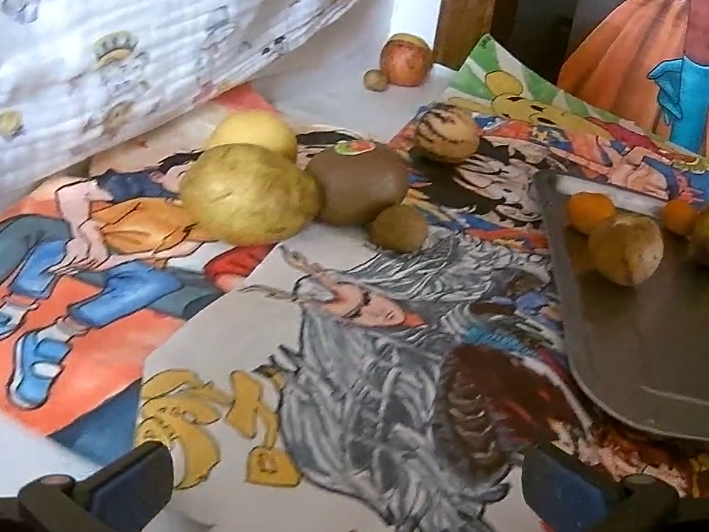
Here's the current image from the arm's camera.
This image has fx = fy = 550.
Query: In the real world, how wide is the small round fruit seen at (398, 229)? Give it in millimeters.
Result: 30 mm
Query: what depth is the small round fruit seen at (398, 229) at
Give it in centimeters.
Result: 29.5 cm
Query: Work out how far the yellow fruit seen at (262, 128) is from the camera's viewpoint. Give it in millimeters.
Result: 310 mm
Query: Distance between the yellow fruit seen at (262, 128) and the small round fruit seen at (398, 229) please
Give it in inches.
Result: 4.0 in
